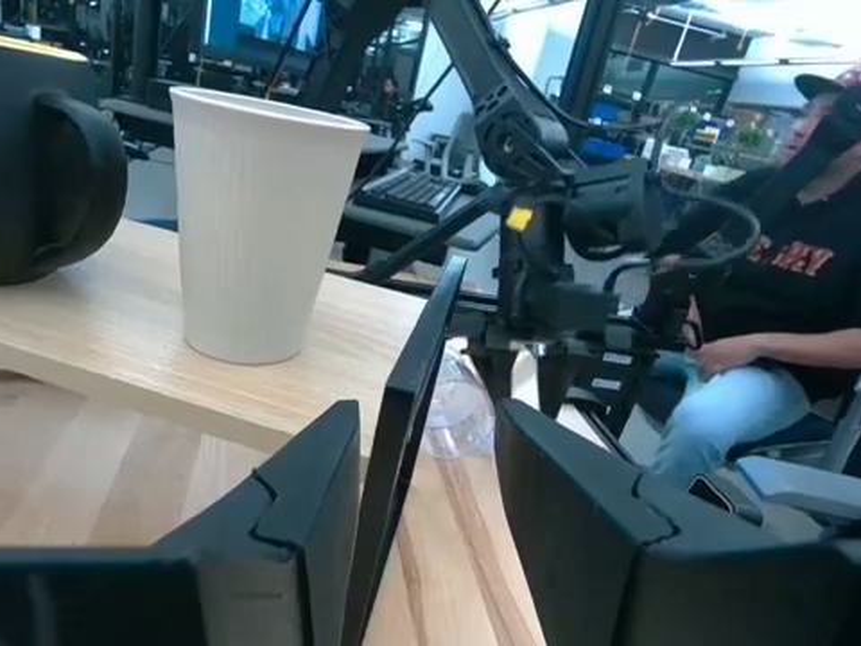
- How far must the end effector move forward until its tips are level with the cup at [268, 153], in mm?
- 122 millimeters
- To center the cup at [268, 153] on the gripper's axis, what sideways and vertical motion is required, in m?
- left: 0.050 meters, up: 0.043 meters
